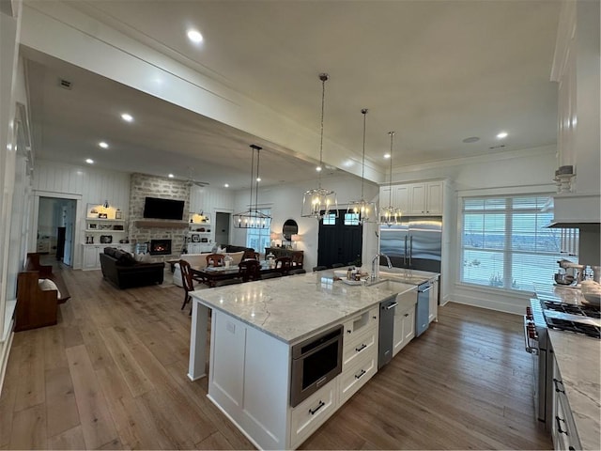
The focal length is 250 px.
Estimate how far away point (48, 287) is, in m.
3.979
